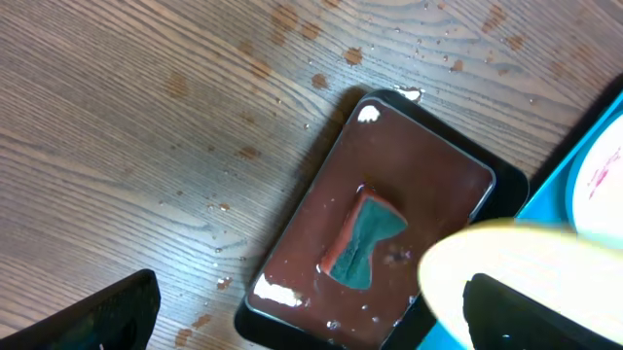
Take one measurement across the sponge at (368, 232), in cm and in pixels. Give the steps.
True size ~ 9.7 cm
Edges: (338, 281), (387, 202)
Apparent size = sqrt((387 - 338)**2 + (281 - 202)**2) = 93 px
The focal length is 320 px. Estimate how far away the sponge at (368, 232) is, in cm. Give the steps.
Depth = focal length * true size / apparent size = 320 * 9.7 / 93 = 33.4 cm
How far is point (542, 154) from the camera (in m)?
0.328
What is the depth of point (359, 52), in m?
0.287
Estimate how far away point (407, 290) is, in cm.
35.0
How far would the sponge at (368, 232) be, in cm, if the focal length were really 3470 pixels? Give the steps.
Depth = focal length * true size / apparent size = 3470 * 9.7 / 93 = 361.9 cm
